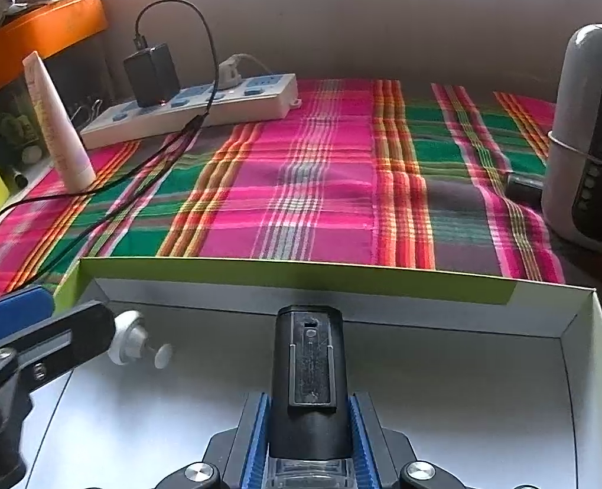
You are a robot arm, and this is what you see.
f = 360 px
Prompt: Between the surface at (464, 296) and the surface at (260, 319), how much farther out is the latter?
Response: 31 millimeters

Prompt: How far is the surface at (198, 440) from me, looking through this camera?
Response: 123 millimeters

Prompt: how much farther is the surface at (384, 173) compared to the surface at (554, 310)
Response: 119 millimeters

Prompt: How far away from the viewer does the surface at (209, 7) sit?
Response: 432 millimeters

